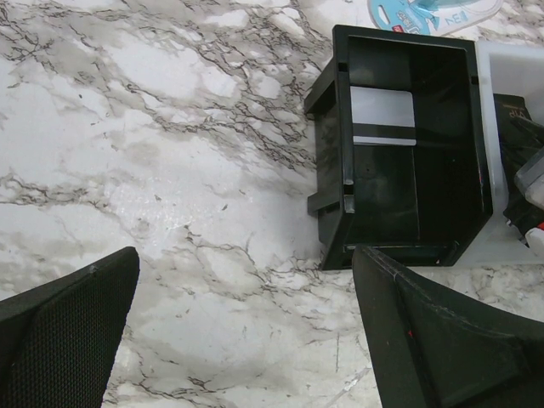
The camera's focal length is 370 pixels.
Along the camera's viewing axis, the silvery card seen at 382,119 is 13.6 inches out.
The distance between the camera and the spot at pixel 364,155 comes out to 13.5 inches.
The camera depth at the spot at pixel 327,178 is 11.5 inches.
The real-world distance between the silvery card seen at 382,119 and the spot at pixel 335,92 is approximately 3.7 inches.
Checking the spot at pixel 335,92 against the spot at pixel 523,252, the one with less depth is the spot at pixel 335,92.
